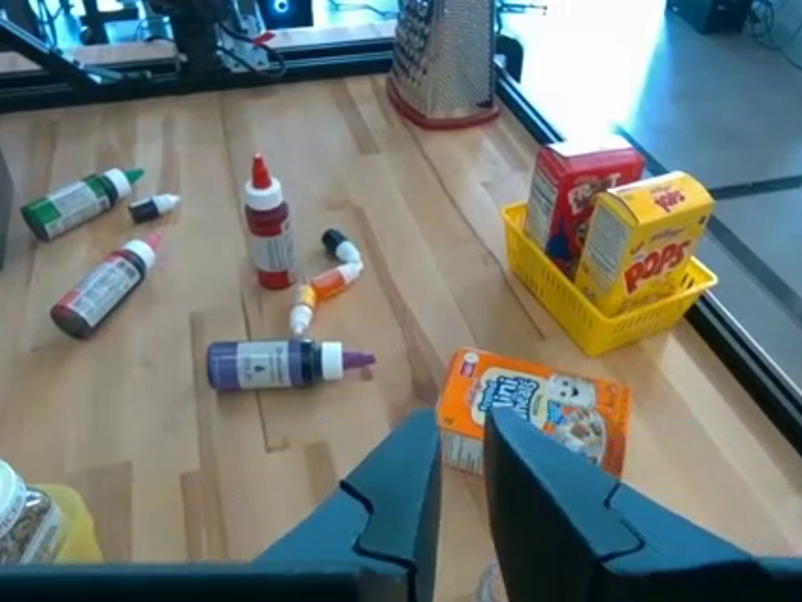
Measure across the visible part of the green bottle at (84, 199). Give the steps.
Physical size: about 12.3 cm
Edge pixels: (28, 227), (143, 170)
Size in the image = sqrt((143 - 28)^2 + (227 - 170)^2) = 128 px
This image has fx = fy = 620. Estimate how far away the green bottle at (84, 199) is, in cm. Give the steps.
Distance from the camera = focal length * physical size / size in the image = 620 * 12.3 / 128 = 59.6 cm
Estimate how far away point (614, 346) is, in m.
0.488
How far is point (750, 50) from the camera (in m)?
3.106
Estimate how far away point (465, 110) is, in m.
0.734
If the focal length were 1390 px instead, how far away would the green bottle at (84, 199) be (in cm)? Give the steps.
Distance from the camera = focal length * physical size / size in the image = 1390 * 12.3 / 128 = 133.6 cm
